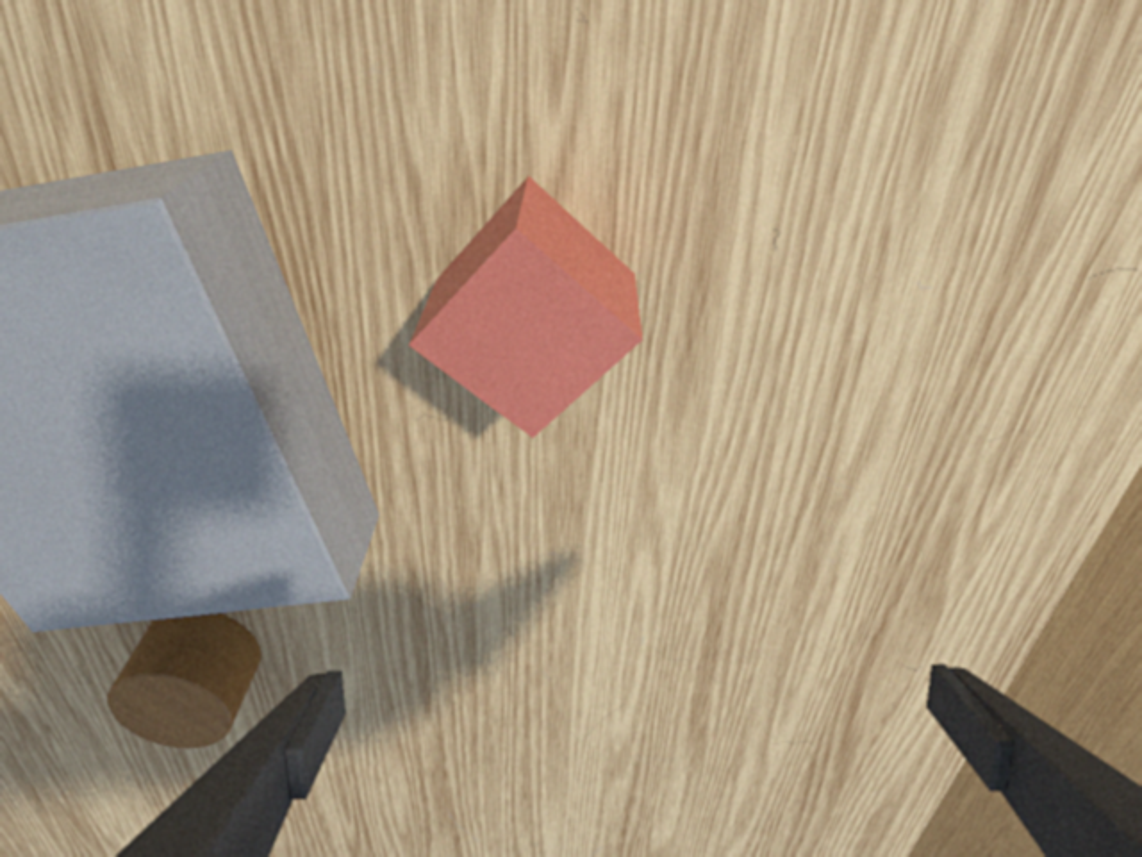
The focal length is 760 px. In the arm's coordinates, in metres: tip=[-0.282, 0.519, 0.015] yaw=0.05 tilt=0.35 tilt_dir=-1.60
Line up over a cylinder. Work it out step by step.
Cylinder: at (186, 681)
Where the gripper would land: (616, 338)
Error right in the image ≈ -0.138 m
Error up in the image ≈ -0.111 m
Image right, in the arm's axes = (cos(yaw), sin(yaw)) = (cos(0.05), sin(0.05)) = (0.999, 0.050)
Image up, in the arm's axes = (-sin(yaw), cos(yaw)) = (-0.050, 0.999)
Move = error right · image right + error up · image up = -0.138 · (0.999, 0.050) + (-0.111) · (-0.050, 0.999) = (-0.132, -0.118) m
Goal = tip + move = (-0.282, 0.519) + (-0.132, -0.118) = (-0.414, 0.401) m
Length of the move = √((-0.132)² + (-0.118)²) = 0.177 m
Lined up before the move (within 0.02 m)? 0.177 ≥ 0.02, so no
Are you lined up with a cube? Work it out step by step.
Cube: at (530, 311)
Where the gripper would land: (616, 338)
Error right in the image ≈ -0.021 m
Error up in the image ≈ 0.025 m
Image right, in the arm's axes = (cos(yaw), sin(yaw)) = (cos(0.05), sin(0.05)) = (0.999, 0.050)
Image up, in the arm's axes = (-sin(yaw), cos(yaw)) = (-0.050, 0.999)
Move = error right · image right + error up · image up = -0.021 · (0.999, 0.050) + 0.025 · (-0.050, 0.999) = (-0.022, 0.024) m
Goal = tip + move = (-0.282, 0.519) + (-0.022, 0.024) = (-0.304, 0.543) m
Length of the move = √((-0.022)² + 0.024²) = 0.033 m
Lined up (within 0.02 m)? 0.033 ≥ 0.02, so no
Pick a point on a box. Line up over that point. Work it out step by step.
Box: at (163, 407)
Where the gripper would land: (616, 338)
Error right in the image ≈ -0.107 m
Error up in the image ≈ 0.000 m
Image right, in the arm's axes = (cos(yaw), sin(yaw)) = (cos(0.05), sin(0.05)) = (0.999, 0.050)
Image up, in the arm's axes = (-sin(yaw), cos(yaw)) = (-0.050, 0.999)
Move = error right · image right + error up · image up = -0.107 · (0.999, 0.050) + 0.000 · (-0.050, 0.999) = (-0.107, -0.005) m
Goal = tip + move = (-0.282, 0.519) + (-0.107, -0.005) = (-0.389, 0.514) m
Length of the move = √((-0.107)² + (-0.005)²) = 0.107 m
Lined up before the move (within 0.02 m)? 0.107 ≥ 0.02, so no
